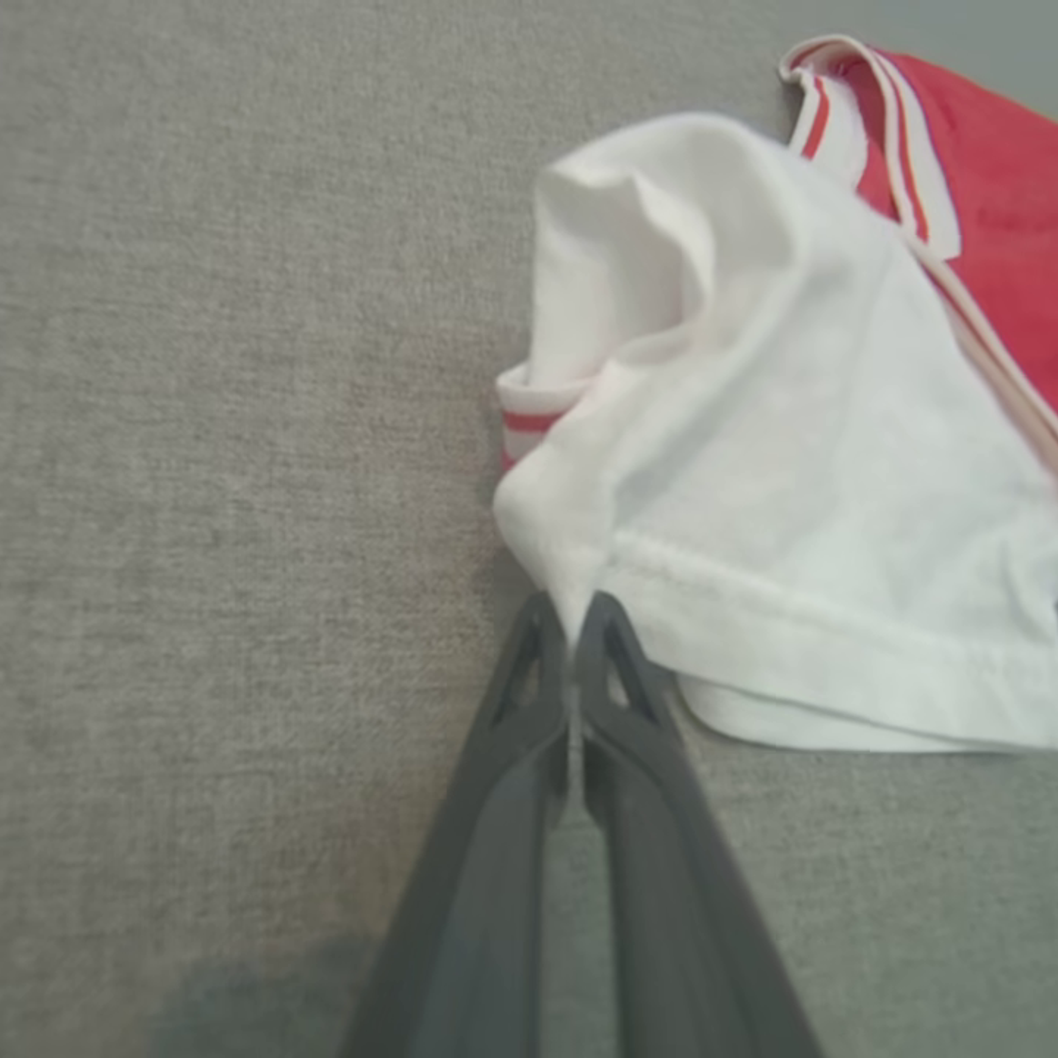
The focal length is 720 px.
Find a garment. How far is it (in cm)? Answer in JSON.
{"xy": [800, 472], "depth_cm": 11.3}
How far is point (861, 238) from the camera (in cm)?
10.4
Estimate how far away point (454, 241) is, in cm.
14.6
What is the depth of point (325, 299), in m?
0.13
